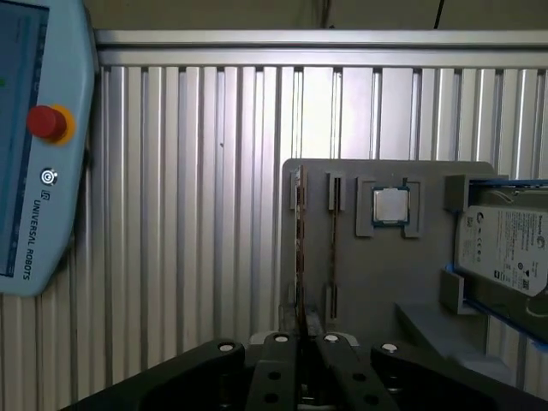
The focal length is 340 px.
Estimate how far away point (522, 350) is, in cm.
34.3
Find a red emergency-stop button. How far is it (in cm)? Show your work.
Location: (46, 122)
Edges: (41, 137), (52, 108)
Size in pixels = sqrt((52 - 41)^2 + (137 - 108)^2) = 31 px
True size: about 2.7 cm
Depth = focal length * true size / size in pixels = 340 * 2.7 / 31 = 29.6 cm
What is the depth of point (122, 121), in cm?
35.0
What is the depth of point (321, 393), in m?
0.106
